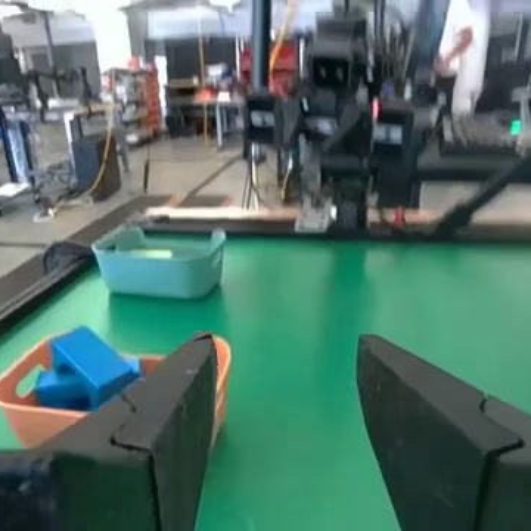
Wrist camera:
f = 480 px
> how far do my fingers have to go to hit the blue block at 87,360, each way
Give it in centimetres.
left 12.3 centimetres, down 12.1 centimetres and forward 20.1 centimetres
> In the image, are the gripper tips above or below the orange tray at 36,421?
above
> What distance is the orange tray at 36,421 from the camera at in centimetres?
31.6 centimetres
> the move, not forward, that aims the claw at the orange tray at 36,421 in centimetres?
left 14.9 centimetres and down 14.7 centimetres
